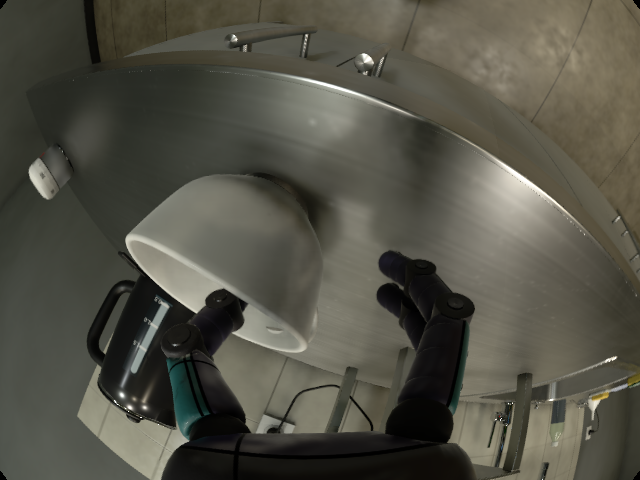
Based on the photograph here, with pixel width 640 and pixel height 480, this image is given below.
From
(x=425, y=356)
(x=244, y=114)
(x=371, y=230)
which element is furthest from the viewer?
(x=371, y=230)

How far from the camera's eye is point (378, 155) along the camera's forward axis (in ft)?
0.27

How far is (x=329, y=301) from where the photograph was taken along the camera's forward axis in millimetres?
196

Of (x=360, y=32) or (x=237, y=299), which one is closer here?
(x=237, y=299)

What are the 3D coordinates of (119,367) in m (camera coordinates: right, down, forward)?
(-0.246, 0.156, 0.187)

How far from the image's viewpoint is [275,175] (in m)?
0.11

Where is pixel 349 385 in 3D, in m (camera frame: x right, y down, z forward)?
(0.056, 0.275, 0.389)

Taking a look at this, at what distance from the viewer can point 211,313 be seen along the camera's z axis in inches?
2.71

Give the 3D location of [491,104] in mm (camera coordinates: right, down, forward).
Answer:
(381, -301, 370)

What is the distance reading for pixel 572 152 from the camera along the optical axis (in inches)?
22.57

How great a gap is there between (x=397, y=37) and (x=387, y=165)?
91.1 centimetres

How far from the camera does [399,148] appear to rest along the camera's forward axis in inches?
3.05

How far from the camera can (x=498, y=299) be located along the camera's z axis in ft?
0.40

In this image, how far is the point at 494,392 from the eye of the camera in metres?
0.35

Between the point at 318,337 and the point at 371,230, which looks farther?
the point at 318,337

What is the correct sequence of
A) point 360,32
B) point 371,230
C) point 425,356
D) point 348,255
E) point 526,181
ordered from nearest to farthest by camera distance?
point 425,356, point 526,181, point 371,230, point 348,255, point 360,32

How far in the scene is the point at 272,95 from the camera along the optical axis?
2.98 inches

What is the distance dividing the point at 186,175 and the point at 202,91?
0.206 ft

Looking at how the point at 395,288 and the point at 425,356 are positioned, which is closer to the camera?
the point at 425,356

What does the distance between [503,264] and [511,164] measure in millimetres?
59

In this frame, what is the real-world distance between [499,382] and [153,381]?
0.54 meters

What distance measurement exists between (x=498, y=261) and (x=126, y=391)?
37.8cm

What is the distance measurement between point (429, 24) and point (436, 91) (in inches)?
25.45
